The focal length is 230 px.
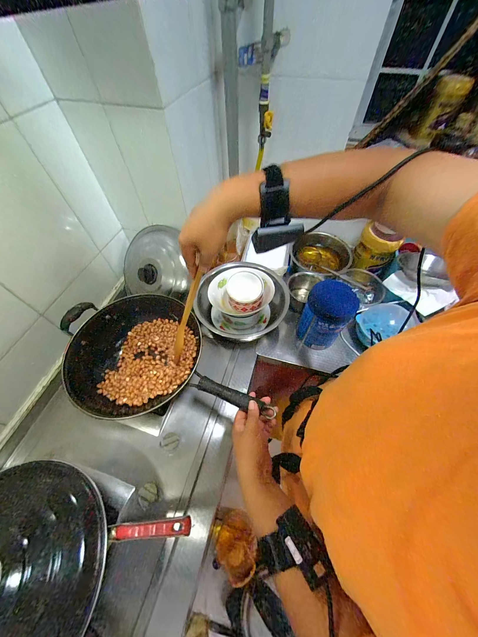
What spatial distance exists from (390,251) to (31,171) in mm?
958

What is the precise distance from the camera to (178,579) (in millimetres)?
841

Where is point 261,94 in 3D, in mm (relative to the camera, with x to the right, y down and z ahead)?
(54, -547, 558)

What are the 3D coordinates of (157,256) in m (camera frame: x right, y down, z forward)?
(-0.264, -0.199, 0.737)

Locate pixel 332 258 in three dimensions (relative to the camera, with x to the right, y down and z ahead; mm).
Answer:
(353, -226, 861)

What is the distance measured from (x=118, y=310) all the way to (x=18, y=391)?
1.025ft

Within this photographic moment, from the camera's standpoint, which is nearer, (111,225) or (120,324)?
(120,324)

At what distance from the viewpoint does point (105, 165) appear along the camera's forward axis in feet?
1.958

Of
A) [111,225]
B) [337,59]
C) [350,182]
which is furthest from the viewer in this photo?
[111,225]

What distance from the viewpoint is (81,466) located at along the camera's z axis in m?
0.545

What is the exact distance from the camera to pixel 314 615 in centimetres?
25.7

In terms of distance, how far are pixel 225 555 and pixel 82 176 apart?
1236 millimetres

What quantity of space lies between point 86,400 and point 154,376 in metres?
0.152

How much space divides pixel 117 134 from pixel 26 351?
580 millimetres

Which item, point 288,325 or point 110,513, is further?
point 288,325

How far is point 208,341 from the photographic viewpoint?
0.720 meters

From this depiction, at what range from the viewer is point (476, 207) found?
0.209 meters

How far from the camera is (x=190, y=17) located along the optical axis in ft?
1.596

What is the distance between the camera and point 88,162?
59.2 cm

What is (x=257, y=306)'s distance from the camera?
2.188 ft

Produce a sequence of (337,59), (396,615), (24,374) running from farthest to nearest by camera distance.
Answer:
(24,374), (337,59), (396,615)

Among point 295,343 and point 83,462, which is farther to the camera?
point 295,343

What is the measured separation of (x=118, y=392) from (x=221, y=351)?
0.978 ft
